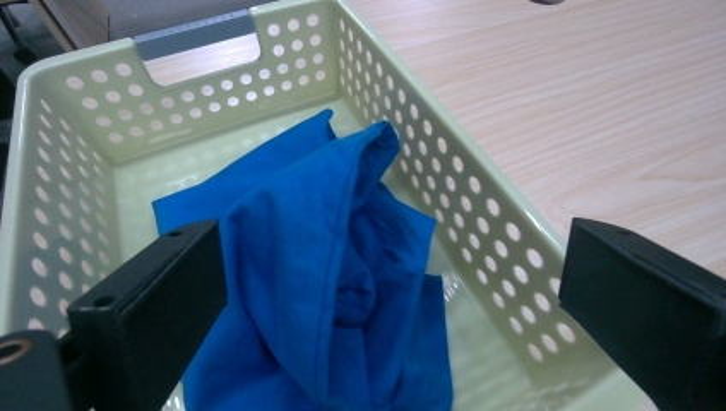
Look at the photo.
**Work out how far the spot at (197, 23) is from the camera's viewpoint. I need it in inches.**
About 9.9 inches.

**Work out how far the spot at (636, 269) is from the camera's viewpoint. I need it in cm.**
About 7.0 centimeters.

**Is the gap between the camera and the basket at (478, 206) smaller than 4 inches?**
No.

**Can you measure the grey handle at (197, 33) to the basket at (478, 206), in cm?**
About 21.8 centimeters.

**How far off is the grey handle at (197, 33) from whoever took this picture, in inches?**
About 9.9 inches.

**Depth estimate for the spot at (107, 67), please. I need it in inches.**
About 9.5 inches.

